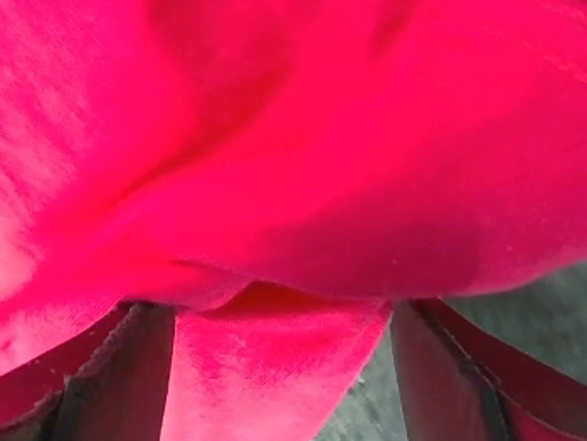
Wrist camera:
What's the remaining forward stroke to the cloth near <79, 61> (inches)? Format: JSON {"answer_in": 1.0}
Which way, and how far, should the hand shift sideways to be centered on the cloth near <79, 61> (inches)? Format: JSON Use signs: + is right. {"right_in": -1.5}
